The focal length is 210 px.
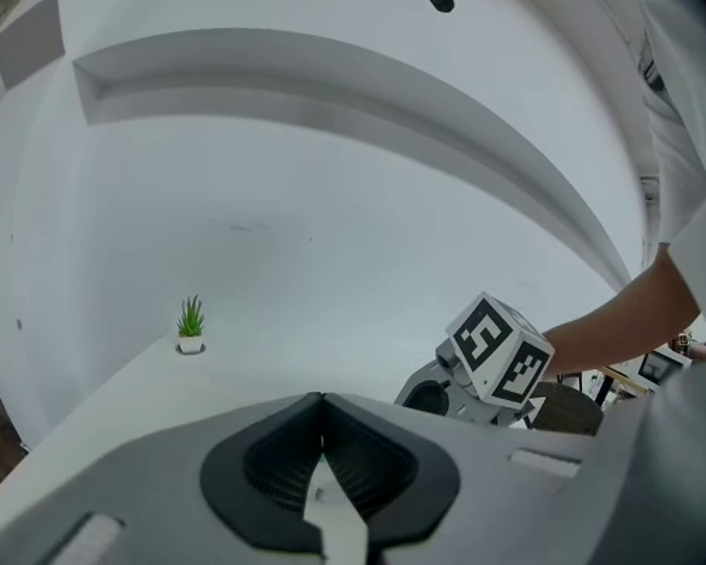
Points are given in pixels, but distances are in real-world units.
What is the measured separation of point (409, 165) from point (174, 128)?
66.7 cm

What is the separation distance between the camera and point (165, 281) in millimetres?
426

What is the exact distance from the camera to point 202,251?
1.474 ft

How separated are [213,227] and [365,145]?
0.460m

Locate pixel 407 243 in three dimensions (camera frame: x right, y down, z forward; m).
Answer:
(0.160, -0.114, 0.611)

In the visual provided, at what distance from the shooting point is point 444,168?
0.619 meters

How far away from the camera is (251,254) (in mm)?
489

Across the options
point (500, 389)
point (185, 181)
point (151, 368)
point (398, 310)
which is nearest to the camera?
point (500, 389)

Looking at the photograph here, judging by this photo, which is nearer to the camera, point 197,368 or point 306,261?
point 197,368

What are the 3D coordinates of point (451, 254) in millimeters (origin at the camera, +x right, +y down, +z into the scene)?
(318, -91, 664)

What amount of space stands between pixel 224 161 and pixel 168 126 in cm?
21.6

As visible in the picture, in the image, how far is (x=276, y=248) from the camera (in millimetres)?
506

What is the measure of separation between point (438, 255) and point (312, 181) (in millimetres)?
432

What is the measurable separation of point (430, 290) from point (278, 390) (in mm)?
521

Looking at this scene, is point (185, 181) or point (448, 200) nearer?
point (185, 181)

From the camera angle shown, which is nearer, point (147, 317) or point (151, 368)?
point (151, 368)

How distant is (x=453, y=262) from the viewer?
670 mm

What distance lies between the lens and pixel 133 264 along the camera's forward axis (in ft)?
1.279

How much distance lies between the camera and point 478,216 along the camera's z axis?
2.235ft

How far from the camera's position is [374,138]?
0.542 meters

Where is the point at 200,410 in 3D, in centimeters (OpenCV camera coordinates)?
(-22.2, 19.3, 23.6)

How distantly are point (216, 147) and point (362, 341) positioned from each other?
2.202 ft

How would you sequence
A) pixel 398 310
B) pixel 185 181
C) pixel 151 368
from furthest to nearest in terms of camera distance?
1. pixel 398 310
2. pixel 185 181
3. pixel 151 368
